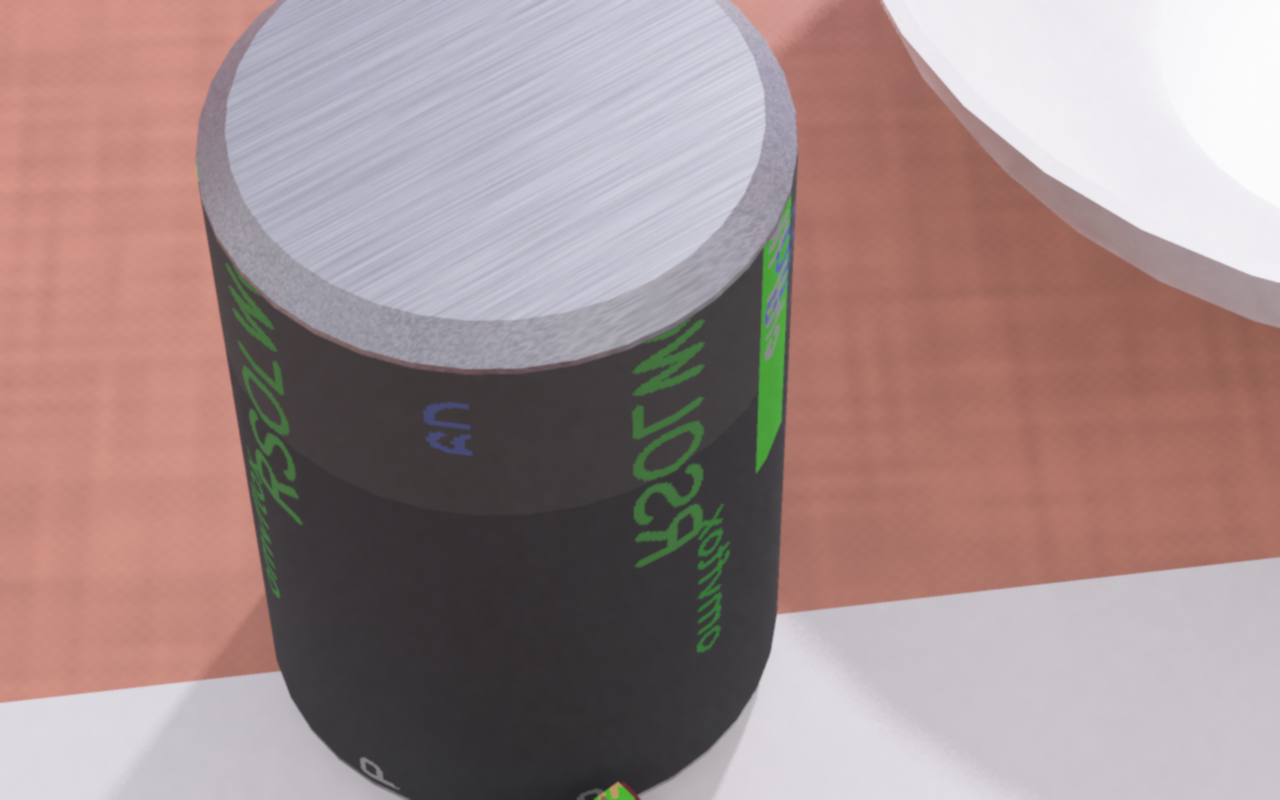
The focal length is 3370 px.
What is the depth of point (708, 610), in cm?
45.0
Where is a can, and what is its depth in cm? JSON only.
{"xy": [509, 376], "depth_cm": 39.3}
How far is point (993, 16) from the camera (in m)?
0.551
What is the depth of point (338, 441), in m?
0.411
